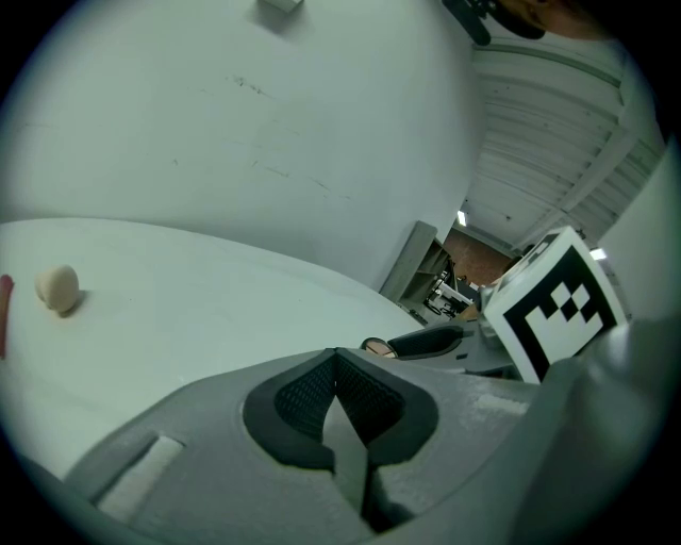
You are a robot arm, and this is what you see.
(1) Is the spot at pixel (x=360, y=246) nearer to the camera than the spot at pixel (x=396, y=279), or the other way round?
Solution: spot at pixel (x=360, y=246)
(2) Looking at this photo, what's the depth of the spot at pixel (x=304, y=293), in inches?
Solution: 9.9
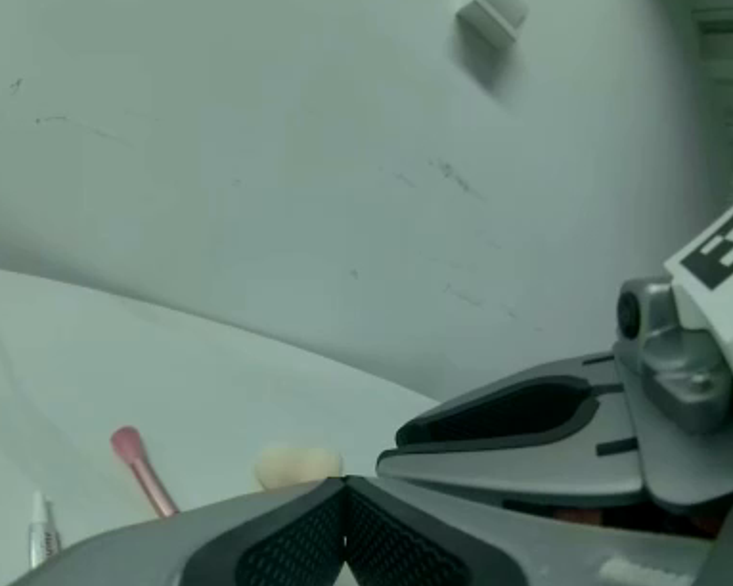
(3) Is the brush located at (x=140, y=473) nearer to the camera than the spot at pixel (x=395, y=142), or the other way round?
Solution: brush located at (x=140, y=473)
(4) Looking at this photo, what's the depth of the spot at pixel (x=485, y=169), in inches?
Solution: 16.9
